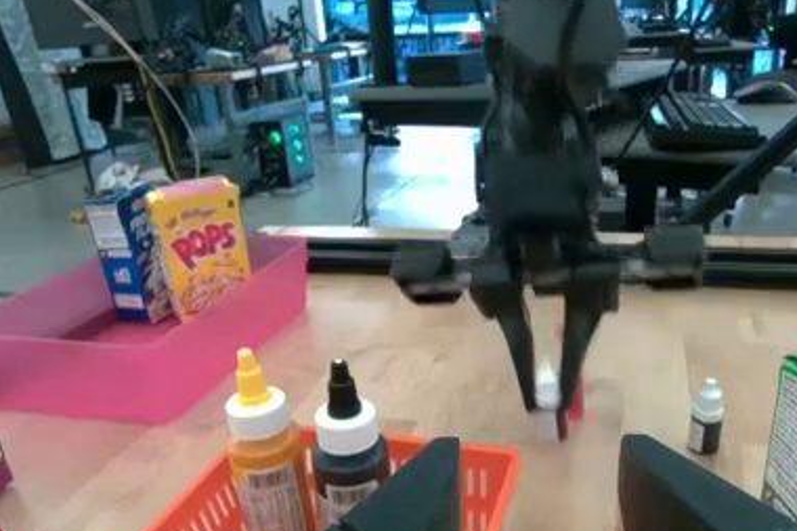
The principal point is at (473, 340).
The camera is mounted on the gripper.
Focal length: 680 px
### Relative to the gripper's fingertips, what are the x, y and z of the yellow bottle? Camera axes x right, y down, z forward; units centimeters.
-10.5, 3.1, 20.1

